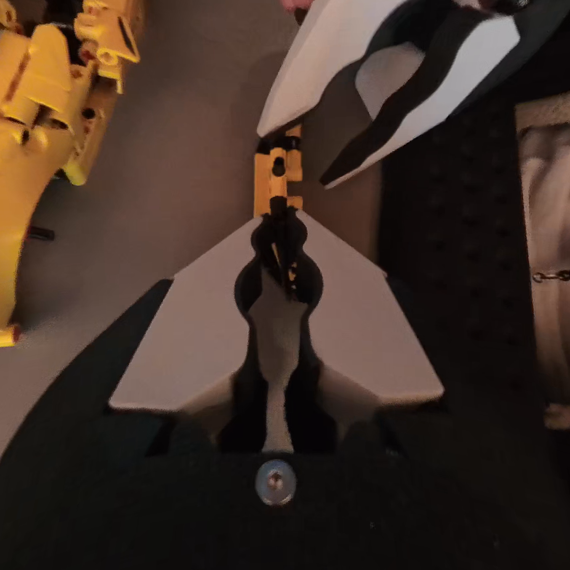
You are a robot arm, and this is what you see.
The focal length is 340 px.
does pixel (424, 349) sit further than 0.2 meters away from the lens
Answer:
no
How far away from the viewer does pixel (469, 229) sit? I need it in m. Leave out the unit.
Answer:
0.194
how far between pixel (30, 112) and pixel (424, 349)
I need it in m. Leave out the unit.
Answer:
0.136
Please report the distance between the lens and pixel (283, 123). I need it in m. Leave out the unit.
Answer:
0.132
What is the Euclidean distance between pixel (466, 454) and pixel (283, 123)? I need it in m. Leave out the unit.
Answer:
0.123
